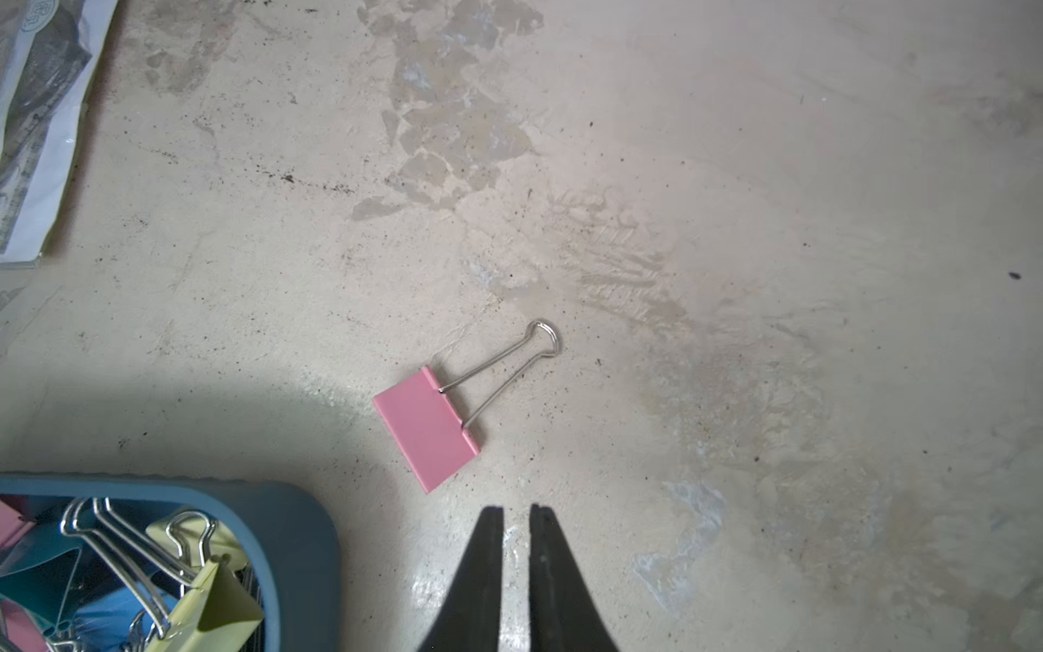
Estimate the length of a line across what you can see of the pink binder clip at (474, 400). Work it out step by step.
Physical size: about 9.4 cm
Endpoints: (399, 446), (560, 349)
Apparent size = sqrt((560 - 399)^2 + (446 - 349)^2) = 188 px
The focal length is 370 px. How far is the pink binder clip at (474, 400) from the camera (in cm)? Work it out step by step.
Depth = focal length * physical size / apparent size = 370 * 9.4 / 188 = 18.5 cm
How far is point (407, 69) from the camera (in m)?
0.240
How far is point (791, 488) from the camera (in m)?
0.181
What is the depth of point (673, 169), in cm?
21.5
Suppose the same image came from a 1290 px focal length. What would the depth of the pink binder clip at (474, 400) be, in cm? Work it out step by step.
Depth = focal length * physical size / apparent size = 1290 * 9.4 / 188 = 64.5 cm
